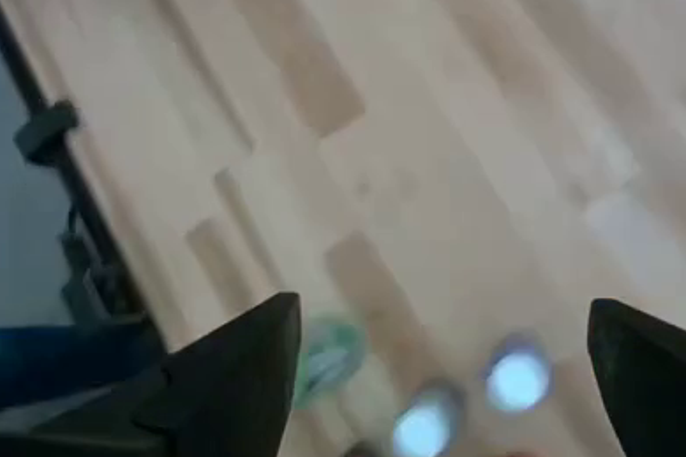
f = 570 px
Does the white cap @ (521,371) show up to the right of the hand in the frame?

yes

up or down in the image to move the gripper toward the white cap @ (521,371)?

down

